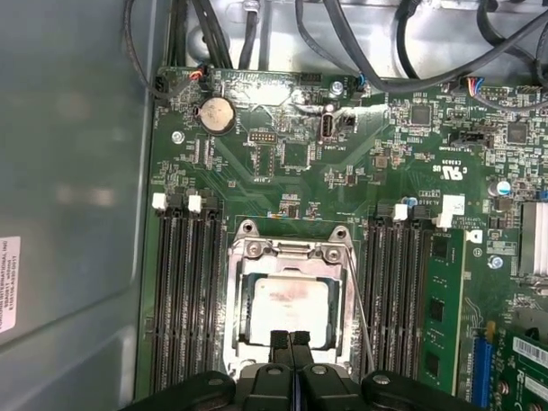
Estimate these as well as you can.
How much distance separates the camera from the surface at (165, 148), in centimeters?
21.7
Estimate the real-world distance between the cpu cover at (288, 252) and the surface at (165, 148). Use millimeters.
97
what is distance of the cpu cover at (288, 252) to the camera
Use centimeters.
20.8
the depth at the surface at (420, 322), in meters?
0.206
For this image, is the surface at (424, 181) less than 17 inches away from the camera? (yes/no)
yes
